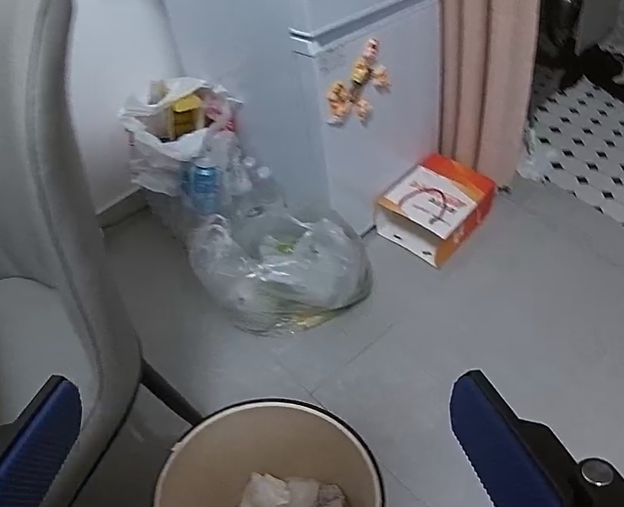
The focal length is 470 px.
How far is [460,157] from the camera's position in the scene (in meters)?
1.264

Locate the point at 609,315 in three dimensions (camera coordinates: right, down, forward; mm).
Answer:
(738, 155, 986)

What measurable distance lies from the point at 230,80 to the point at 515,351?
0.905 m

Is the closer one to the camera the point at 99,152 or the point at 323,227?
the point at 323,227

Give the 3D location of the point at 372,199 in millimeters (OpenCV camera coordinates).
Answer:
(154, -135, 1179)

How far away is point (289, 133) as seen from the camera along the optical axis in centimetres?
101.5

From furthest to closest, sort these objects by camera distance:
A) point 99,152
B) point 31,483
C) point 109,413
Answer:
point 99,152 → point 109,413 → point 31,483

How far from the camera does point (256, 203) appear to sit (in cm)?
112.4

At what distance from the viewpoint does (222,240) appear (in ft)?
3.149

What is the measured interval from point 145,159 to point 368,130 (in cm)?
52.4

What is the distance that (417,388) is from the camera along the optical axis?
94.2 centimetres

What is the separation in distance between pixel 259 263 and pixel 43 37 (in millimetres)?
682

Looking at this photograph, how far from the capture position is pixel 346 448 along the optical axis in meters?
0.498

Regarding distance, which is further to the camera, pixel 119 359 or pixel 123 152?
pixel 123 152

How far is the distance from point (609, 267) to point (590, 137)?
0.637m

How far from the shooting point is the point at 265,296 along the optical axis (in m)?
0.995

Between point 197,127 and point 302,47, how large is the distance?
428 millimetres

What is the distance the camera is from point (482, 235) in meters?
1.209

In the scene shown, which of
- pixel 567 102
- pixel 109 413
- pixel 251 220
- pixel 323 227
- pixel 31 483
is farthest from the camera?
pixel 567 102

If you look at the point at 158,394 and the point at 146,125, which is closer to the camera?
the point at 158,394

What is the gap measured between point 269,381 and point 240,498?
1.183ft

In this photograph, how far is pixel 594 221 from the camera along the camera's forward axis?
3.927 feet

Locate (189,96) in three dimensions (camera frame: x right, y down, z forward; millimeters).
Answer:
(-301, -392, 1103)
